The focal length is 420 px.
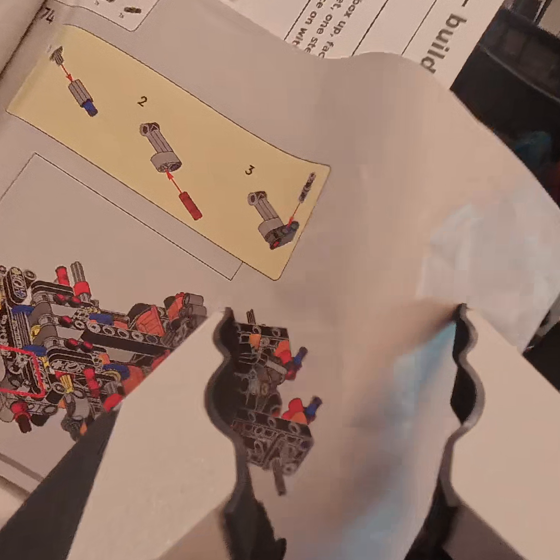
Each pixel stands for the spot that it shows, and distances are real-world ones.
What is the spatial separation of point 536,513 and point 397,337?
80 millimetres

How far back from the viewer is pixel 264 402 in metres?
0.140

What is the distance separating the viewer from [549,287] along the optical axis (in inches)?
5.09

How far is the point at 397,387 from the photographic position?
0.434ft

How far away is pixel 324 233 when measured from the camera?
5.87 inches

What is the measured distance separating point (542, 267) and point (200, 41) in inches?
5.80

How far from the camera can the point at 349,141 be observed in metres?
0.155

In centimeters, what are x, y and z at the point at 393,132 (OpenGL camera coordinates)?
(4.1, 4.9, -15.1)

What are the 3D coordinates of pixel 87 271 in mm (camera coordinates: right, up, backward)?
(-65, 0, -164)

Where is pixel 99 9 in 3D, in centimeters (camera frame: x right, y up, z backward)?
(-6.5, 10.0, -19.6)

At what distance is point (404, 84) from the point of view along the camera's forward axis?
15.3 centimetres

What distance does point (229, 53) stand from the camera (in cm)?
17.4

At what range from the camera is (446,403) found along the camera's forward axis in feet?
0.424

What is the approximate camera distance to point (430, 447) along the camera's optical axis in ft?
0.419
